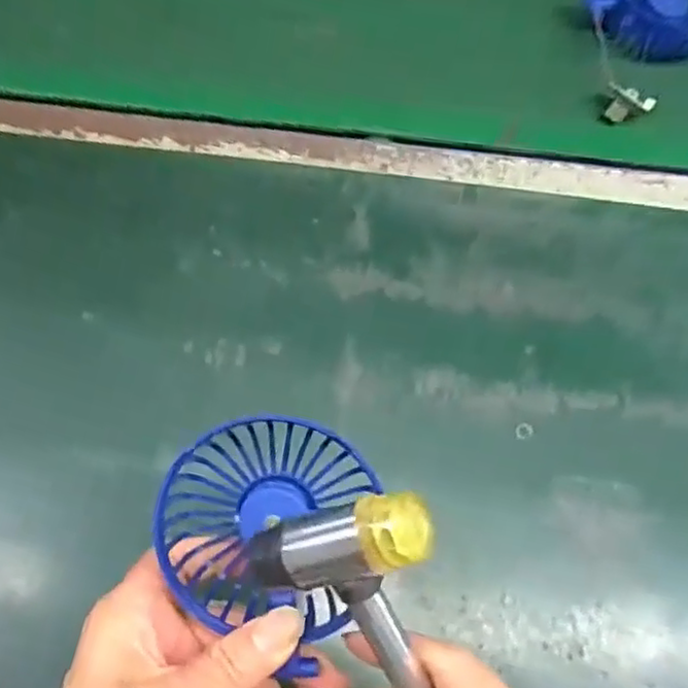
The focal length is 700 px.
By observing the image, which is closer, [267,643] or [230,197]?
[267,643]

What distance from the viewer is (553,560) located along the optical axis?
15.07 inches

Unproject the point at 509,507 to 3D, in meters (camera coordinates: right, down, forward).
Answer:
(0.088, 0.090, 0.390)

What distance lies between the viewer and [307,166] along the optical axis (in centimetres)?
45.8

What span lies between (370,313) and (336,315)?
0.065 ft

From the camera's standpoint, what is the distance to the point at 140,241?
1.397 feet

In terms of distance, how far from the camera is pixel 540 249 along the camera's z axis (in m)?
0.459

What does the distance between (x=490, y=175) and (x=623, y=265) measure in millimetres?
97

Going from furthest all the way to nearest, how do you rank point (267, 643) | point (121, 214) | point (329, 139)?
point (329, 139)
point (121, 214)
point (267, 643)

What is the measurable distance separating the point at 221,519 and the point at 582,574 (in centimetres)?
21.1

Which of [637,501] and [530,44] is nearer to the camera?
[637,501]

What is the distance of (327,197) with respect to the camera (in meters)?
0.452

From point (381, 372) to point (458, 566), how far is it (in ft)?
0.383

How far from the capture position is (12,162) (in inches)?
16.69

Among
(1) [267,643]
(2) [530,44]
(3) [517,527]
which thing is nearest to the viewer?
(1) [267,643]

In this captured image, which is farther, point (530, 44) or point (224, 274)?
point (530, 44)

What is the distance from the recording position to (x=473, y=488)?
38.9cm

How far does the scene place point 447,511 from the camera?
1.261ft

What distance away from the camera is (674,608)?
38.5cm

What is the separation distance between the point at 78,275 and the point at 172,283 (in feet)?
0.182

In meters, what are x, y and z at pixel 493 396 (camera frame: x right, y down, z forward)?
(0.082, 0.032, 0.414)

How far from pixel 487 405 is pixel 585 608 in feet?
0.393

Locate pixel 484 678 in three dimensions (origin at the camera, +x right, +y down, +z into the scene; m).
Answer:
(0.046, 0.111, 0.227)
